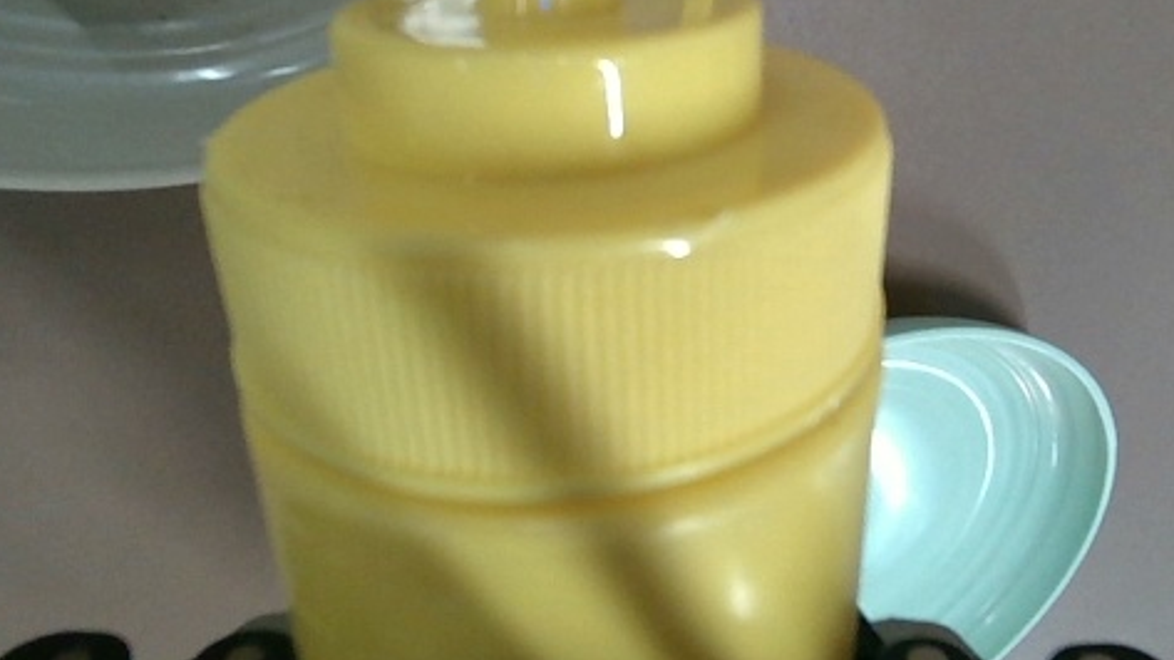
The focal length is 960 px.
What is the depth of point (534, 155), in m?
0.063
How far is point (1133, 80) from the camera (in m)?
0.271
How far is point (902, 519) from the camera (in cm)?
32.3
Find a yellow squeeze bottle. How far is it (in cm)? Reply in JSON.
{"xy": [547, 251], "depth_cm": 5.8}
